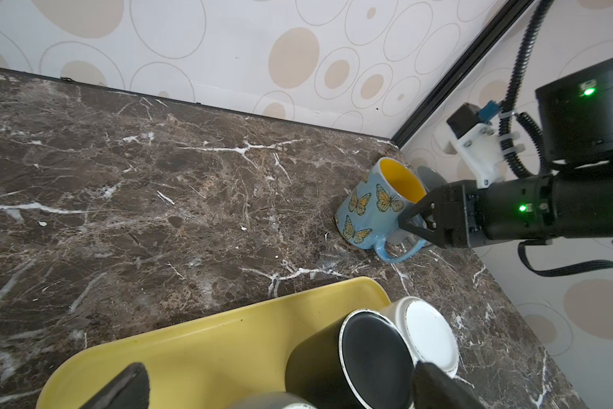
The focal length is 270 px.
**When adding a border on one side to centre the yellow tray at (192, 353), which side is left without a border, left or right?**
Right

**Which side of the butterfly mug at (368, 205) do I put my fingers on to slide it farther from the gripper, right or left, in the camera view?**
Left

